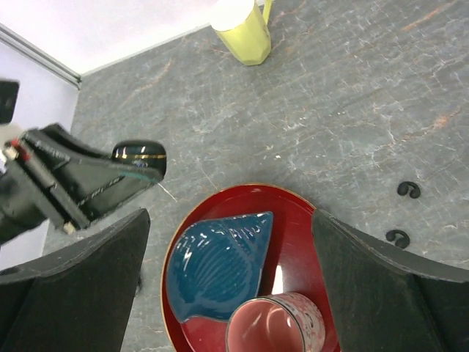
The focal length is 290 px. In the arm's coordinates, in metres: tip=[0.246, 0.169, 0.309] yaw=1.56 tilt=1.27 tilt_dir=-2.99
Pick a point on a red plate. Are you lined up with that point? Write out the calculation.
Red plate: at (292, 253)
Spot straight below the gripper: (332, 258)
Offset right in the image ~ -0.055 m
Offset up in the image ~ 0.010 m
Image right, in the arm's axes = (cos(yaw), sin(yaw)) = (cos(1.56), sin(1.56)) = (0.011, 1.000)
Image up, in the arm's axes = (-sin(yaw), cos(yaw)) = (-1.000, 0.011)
Move = offset right * image right + offset up * image up = -0.055 * (0.011, 1.000) + 0.010 * (-1.000, 0.011) = (-0.011, -0.055) m
New position = tip + move = (0.246, 0.169) + (-0.011, -0.055) = (0.235, 0.114) m
Length of the move = sqrt((-0.011)**2 + (-0.055)**2) = 0.056 m
Lined up (within 0.02 m)? 0.056 >= 0.02, so no
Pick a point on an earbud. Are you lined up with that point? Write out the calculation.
Earbud: at (403, 190)
Spot straight below the gripper: (332, 258)
Offset right in the image ~ 0.102 m
Offset up in the image ~ 0.081 m
Image right, in the arm's axes = (cos(yaw), sin(yaw)) = (cos(1.56), sin(1.56)) = (0.011, 1.000)
Image up, in the arm's axes = (-sin(yaw), cos(yaw)) = (-1.000, 0.011)
Move = offset right * image right + offset up * image up = 0.102 * (0.011, 1.000) + 0.081 * (-1.000, 0.011) = (-0.080, 0.103) m
New position = tip + move = (0.246, 0.169) + (-0.080, 0.103) = (0.166, 0.272) m
Length of the move = sqrt((-0.080)**2 + 0.103**2) = 0.130 m
Lined up (within 0.02 m)? 0.130 >= 0.02, so no
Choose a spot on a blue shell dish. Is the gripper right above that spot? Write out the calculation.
Blue shell dish: at (217, 258)
Spot straight below the gripper: (332, 258)
Offset right in the image ~ -0.166 m
Offset up in the image ~ 0.006 m
Image right, in the arm's axes = (cos(yaw), sin(yaw)) = (cos(1.56), sin(1.56)) = (0.011, 1.000)
Image up, in the arm's axes = (-sin(yaw), cos(yaw)) = (-1.000, 0.011)
Move = offset right * image right + offset up * image up = -0.166 * (0.011, 1.000) + 0.006 * (-1.000, 0.011) = (-0.008, -0.166) m
New position = tip + move = (0.246, 0.169) + (-0.008, -0.166) = (0.238, 0.003) m
Length of the move = sqrt((-0.008)**2 + (-0.166)**2) = 0.166 m
Lined up (within 0.02 m)? 0.166 >= 0.02, so no
